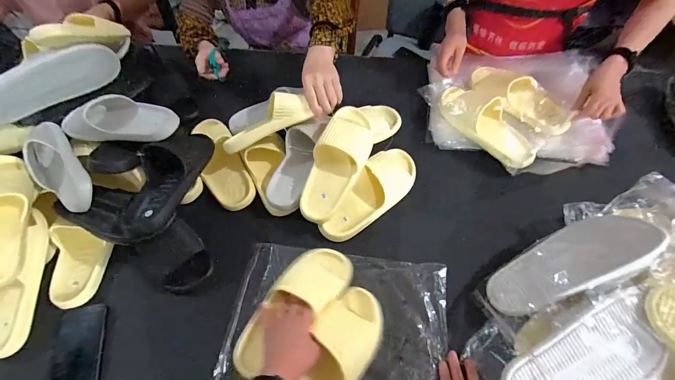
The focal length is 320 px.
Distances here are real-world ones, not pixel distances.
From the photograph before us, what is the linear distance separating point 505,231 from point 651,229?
207mm

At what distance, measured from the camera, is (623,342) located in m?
0.447

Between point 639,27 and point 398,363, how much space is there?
865 millimetres

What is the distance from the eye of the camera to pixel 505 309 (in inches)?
20.80

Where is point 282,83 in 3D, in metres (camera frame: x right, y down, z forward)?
(-0.181, -0.352, 1.064)

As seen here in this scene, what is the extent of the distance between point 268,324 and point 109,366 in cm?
29.4

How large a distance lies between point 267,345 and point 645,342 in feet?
1.779

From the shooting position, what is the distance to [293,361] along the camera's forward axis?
49.1 cm

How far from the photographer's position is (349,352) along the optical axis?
50.0cm

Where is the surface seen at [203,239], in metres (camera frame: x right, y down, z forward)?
(-0.262, 0.096, 0.627)

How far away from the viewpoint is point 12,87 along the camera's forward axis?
691 millimetres

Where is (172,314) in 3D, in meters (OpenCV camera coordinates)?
(-0.304, 0.230, 0.594)

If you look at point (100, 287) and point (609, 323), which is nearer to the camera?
point (609, 323)

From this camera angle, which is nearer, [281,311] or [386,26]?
[281,311]

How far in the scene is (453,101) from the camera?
751mm

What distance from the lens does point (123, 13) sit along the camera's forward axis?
1.143m

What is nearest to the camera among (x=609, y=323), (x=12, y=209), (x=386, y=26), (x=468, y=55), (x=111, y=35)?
(x=609, y=323)

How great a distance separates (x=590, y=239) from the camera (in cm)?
53.9

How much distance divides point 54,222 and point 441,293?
2.525 ft

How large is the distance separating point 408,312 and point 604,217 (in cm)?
37.5

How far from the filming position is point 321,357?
496 millimetres

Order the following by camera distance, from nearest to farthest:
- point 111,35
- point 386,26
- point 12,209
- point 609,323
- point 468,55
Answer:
point 609,323, point 12,209, point 111,35, point 468,55, point 386,26
